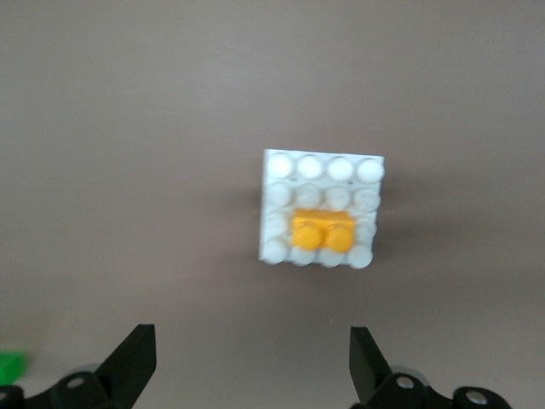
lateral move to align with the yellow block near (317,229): 2.0 inches right
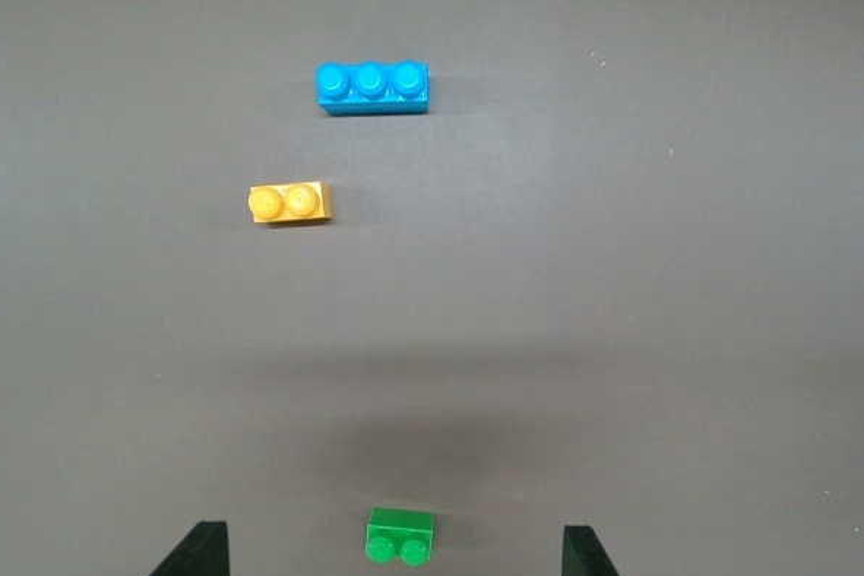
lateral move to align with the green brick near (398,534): 1.0 inches left
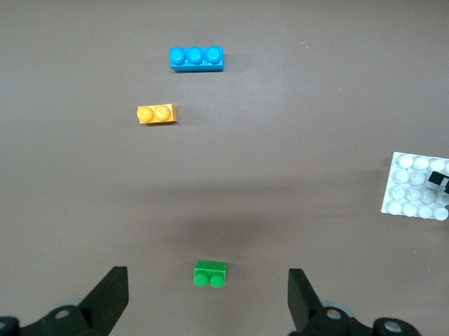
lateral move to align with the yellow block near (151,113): 5.1 inches left
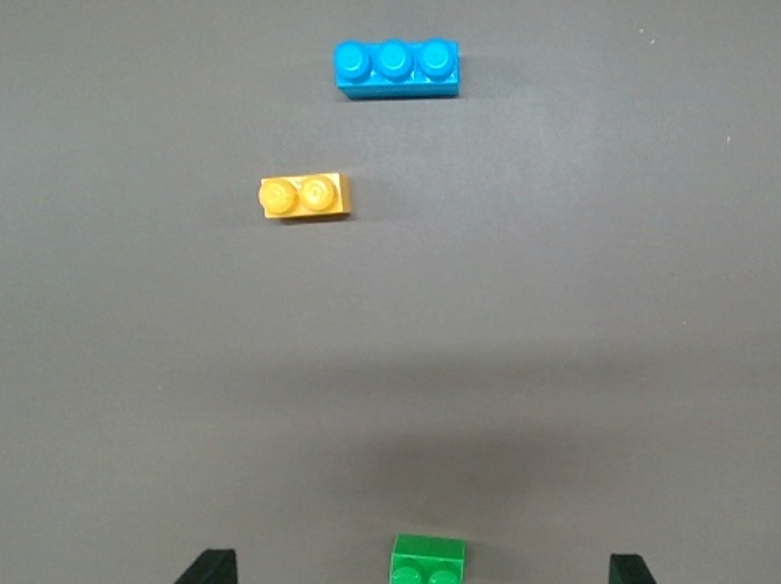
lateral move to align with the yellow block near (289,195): 5.1 inches left
